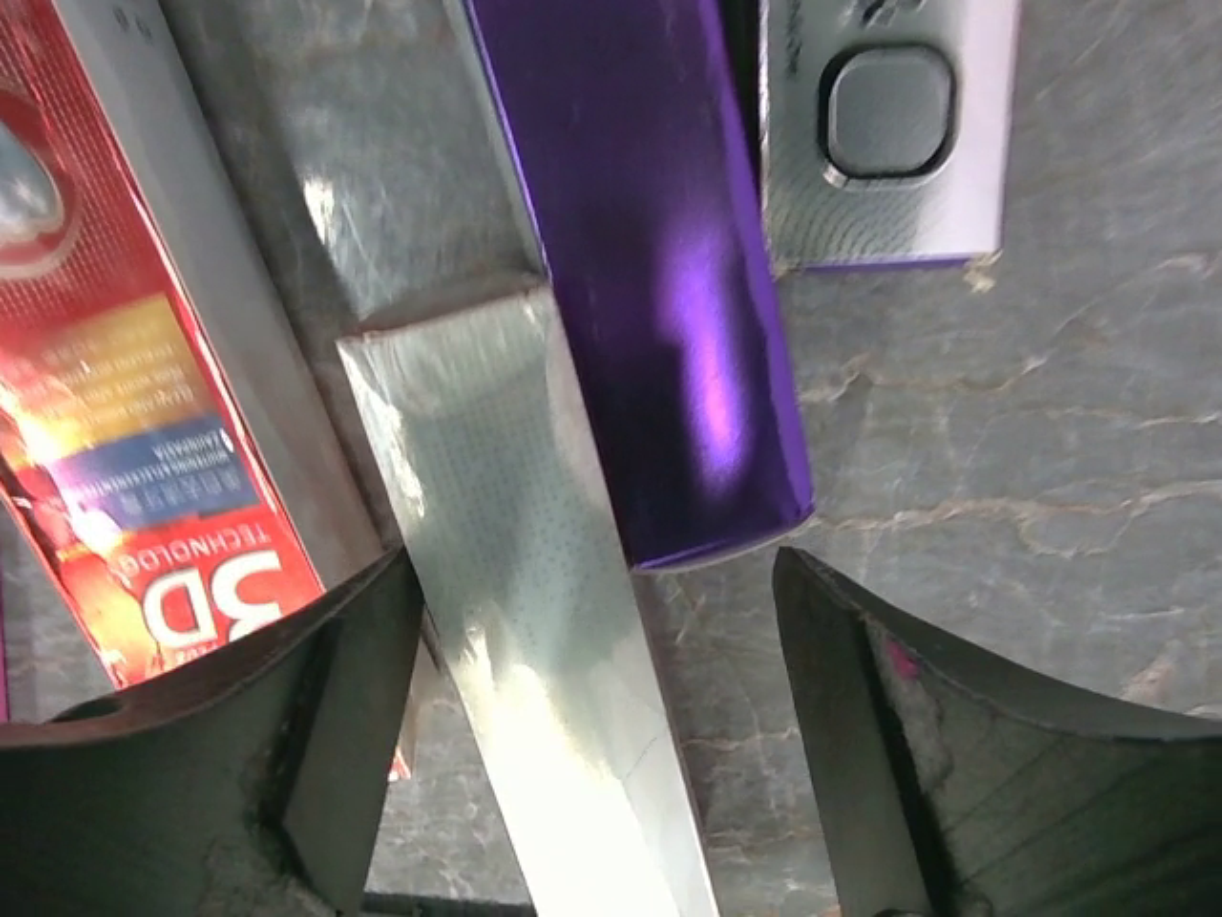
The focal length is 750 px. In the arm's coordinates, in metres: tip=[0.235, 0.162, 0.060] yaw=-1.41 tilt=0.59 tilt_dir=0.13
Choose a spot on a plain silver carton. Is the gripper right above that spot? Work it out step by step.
Plain silver carton: pixel (535, 612)
Spot straight below the gripper: (598, 564)
Gap right in the picture ≈ -0.012 m
Gap up in the picture ≈ -0.004 m
Picture right, in the arm's axes = (cos(yaw), sin(yaw)) = (cos(-1.41), sin(-1.41)) = (0.160, -0.987)
Picture up, in the arm's axes = (-sin(yaw), cos(yaw)) = (0.987, 0.160)
Move = gap right × picture right + gap up × picture up = -0.012 × (0.160, -0.987) + (-0.004) × (0.987, 0.160) = (-0.006, 0.011) m
Goal = tip + move = (0.235, 0.162) + (-0.006, 0.011) = (0.229, 0.173) m
Distance to move = √((-0.006)² + 0.011²) = 0.013 m
Lined up (within 0.02 m)? 0.013 < 0.02, so yes
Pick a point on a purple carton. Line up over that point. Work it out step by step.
Purple carton: pixel (650, 249)
Spot straight below the gripper: (598, 564)
Gap right in the picture ≈ 0.010 m
Gap up in the picture ≈ 0.060 m
Picture right, in the arm's axes = (cos(yaw), sin(yaw)) = (cos(-1.41), sin(-1.41)) = (0.160, -0.987)
Picture up, in the arm's axes = (-sin(yaw), cos(yaw)) = (0.987, 0.160)
Move = gap right × picture right + gap up × picture up = 0.010 × (0.160, -0.987) + 0.060 × (0.987, 0.160) = (0.061, 0.000) m
Goal = tip + move = (0.235, 0.162) + (0.061, 0.000) = (0.296, 0.162) m
Distance to move = √(0.061² + 0.000²) = 0.061 m
Lined up to begin with (within 0.02 m)? 0.061 ≥ 0.02, so no
